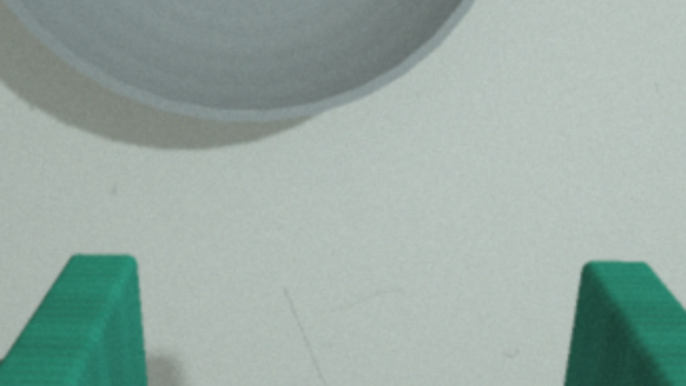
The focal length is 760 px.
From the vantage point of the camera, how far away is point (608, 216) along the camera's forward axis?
237 mm

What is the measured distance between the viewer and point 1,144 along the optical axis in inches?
8.19

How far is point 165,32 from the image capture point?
0.686 feet

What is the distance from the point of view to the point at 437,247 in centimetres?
22.7

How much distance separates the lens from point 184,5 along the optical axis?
21.5 cm

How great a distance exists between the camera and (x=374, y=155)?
0.23 m

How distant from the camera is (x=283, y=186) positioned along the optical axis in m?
0.22

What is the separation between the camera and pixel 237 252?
0.22 meters

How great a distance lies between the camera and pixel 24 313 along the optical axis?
20.7 centimetres
